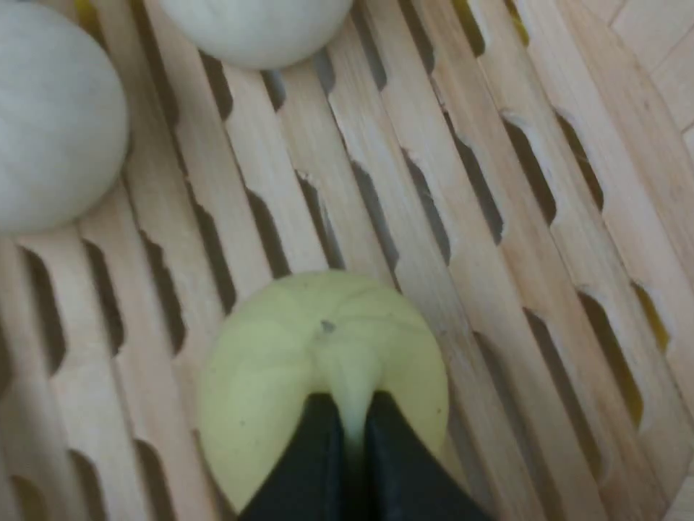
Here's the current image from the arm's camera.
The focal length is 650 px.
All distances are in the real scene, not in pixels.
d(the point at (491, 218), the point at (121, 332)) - 4 inches
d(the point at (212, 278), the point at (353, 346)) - 2 inches
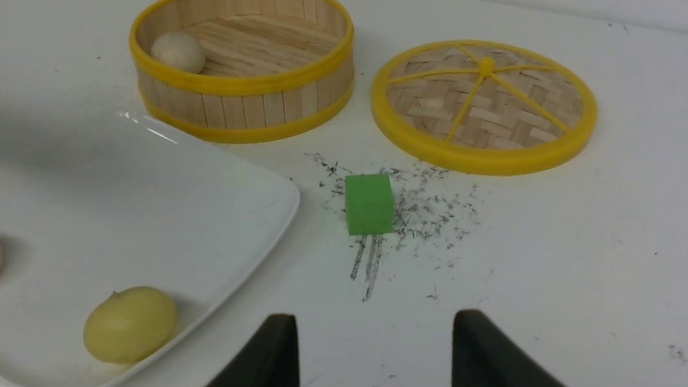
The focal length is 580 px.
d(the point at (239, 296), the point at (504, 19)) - 21 inches
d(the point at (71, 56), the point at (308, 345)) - 19 inches
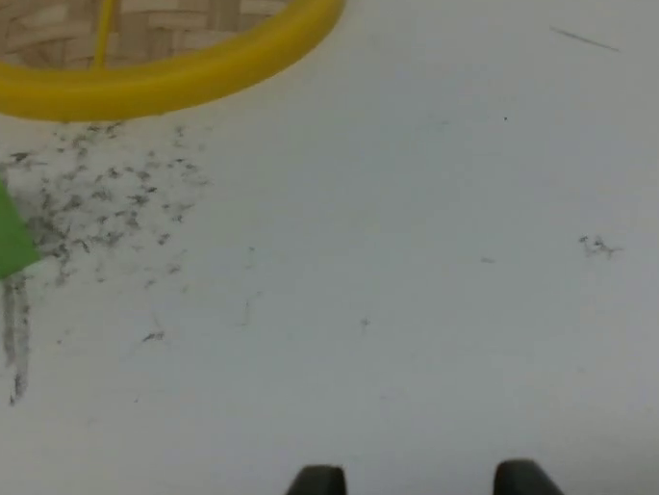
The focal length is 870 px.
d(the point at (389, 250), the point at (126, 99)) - 6 inches
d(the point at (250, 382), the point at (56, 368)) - 3 inches
